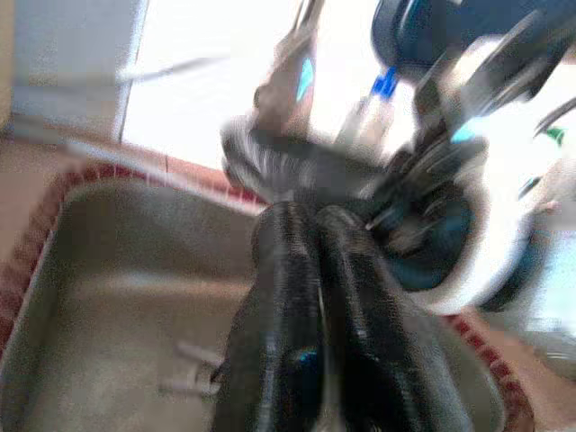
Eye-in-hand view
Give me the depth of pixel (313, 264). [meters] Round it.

Approximately 0.07 meters

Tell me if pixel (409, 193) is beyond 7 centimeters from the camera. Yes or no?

Yes

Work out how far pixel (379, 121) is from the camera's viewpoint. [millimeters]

Approximately 504 millimeters

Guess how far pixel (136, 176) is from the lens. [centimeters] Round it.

Approximately 41 centimeters

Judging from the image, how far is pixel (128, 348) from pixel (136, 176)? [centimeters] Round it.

Approximately 19 centimeters

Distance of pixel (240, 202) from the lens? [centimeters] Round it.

Approximately 46 centimeters

